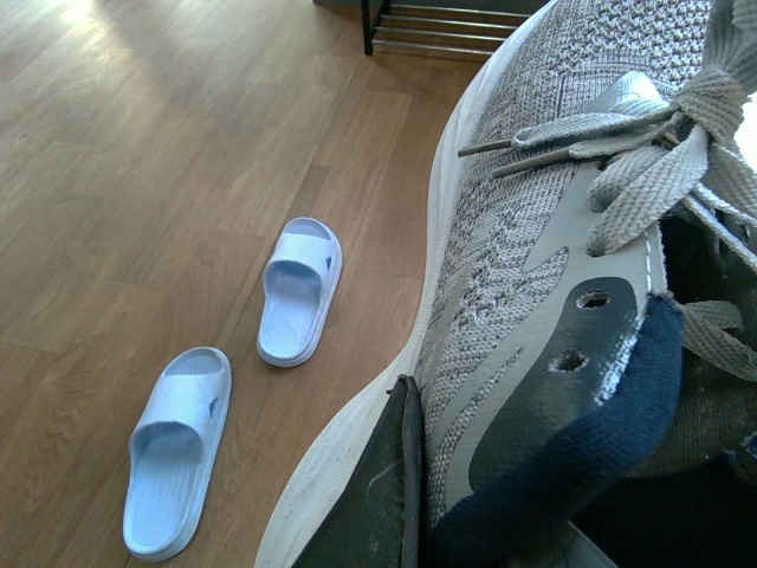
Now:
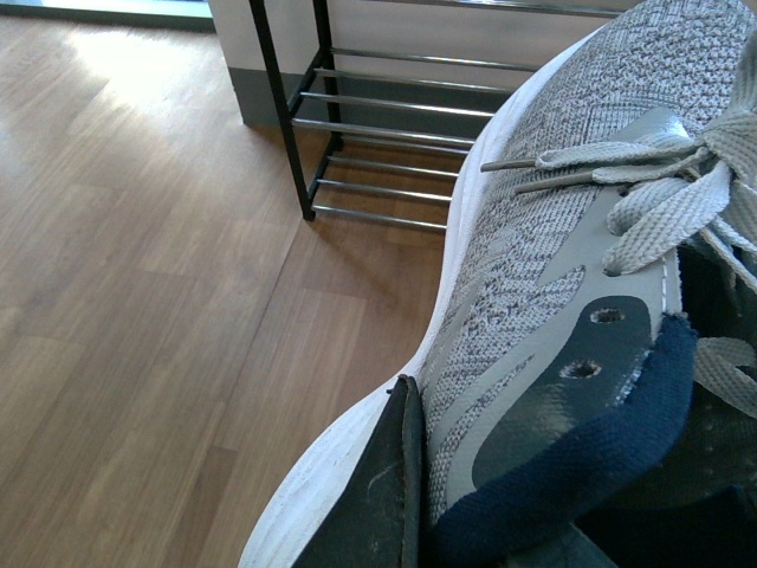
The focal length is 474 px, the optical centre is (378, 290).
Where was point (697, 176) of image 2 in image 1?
moved
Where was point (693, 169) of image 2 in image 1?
moved
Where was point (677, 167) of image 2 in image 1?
moved
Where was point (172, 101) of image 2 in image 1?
hidden
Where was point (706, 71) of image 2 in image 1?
moved
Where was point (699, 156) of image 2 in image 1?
moved
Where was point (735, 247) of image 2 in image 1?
moved
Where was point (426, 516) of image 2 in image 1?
on the gripper
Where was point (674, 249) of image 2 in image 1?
moved
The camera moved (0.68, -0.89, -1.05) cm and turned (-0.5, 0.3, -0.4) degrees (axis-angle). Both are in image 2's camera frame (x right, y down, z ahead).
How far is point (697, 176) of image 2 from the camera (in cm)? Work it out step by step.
Match in image 1: it moved, so can't triangulate
Depth ≈ 8.6 cm
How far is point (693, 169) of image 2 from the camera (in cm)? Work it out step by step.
Match in image 1: it moved, so can't triangulate
Depth ≈ 8.7 cm
